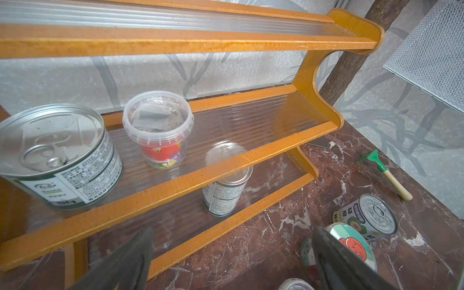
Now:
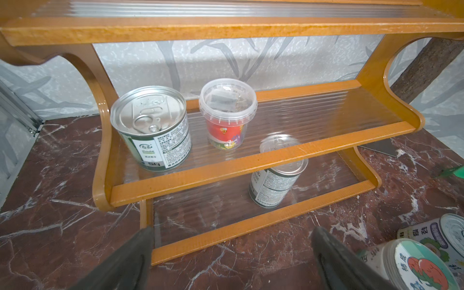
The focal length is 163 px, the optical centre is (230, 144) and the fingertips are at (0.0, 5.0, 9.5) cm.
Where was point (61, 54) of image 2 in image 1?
out of view
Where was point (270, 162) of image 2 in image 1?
[214, 176]
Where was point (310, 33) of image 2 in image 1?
[234, 49]
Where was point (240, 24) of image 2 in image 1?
[149, 39]
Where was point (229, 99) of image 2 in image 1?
[161, 115]
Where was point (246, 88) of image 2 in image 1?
[181, 101]
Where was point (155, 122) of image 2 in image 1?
[58, 152]
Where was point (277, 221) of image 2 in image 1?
[231, 228]
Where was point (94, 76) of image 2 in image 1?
out of view
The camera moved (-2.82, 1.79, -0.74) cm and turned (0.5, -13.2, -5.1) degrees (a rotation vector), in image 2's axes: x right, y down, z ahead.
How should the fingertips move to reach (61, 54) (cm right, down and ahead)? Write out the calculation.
Match in image 1: out of view, so can't triangulate
Depth ≈ 13.4 cm
Right of the camera ≈ -14.0 cm
Down from the camera ≈ -7.0 cm
Offset = (right, down, depth) - fingertips = (-14.0, -7.0, 13.4) - (0.0, 5.0, 9.5) = (-14.0, -12.0, 3.9) cm
Is that point where the fingertips would close? no
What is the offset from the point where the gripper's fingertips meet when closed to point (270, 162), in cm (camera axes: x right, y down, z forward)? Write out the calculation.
Match in image 1: (214, 176)
Lens distortion: small
Corrected for the turn = (214, 176) rotated by (-0.5, 13.2, 5.1) degrees = (249, 178)
Disparity in x = 249 - 270 = -21 px
Pixels from centre = 249 - 230 = 19 px
Depth = (focal length × move right - pixels from centre × move ahead) / disparity = (163 × (-2.82) - 19 × (-0.74)) / (-21) = (-459.66 - (-14.06)) / (-21) = -445.6 / (-21) = 21.2 cm
Right of the camera ≈ 5.1 cm
Down from the camera ≈ 2.2 cm
Offset = (right, down, depth) - fingertips = (5.1, 2.2, 21.2) - (0.0, 5.0, 9.5) = (5.1, -2.8, 11.7) cm
Is that point where the fingertips would close? no
